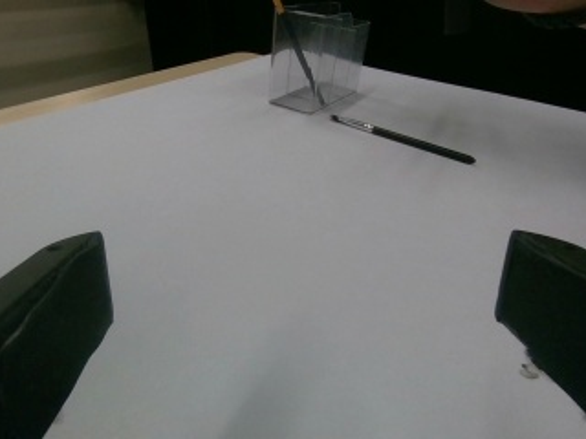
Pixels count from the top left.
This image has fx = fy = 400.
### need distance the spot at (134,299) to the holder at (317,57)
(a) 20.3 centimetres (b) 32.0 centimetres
(b) 32.0 centimetres

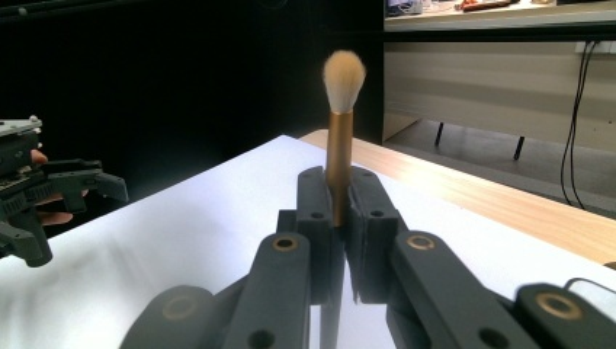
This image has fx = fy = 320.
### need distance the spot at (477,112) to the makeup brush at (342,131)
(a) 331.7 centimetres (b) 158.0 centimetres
(b) 158.0 centimetres

